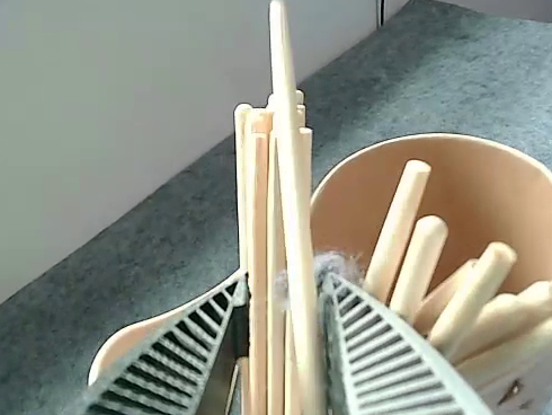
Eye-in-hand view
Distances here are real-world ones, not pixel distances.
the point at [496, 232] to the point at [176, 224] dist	31.2 centimeters
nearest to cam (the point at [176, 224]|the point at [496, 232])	the point at [496, 232]
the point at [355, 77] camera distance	53.4 centimeters
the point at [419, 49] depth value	54.2 centimeters
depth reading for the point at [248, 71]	49.6 centimeters
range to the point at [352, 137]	46.5 centimeters
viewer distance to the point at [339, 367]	9.7 centimeters
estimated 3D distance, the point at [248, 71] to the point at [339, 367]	43.2 centimeters
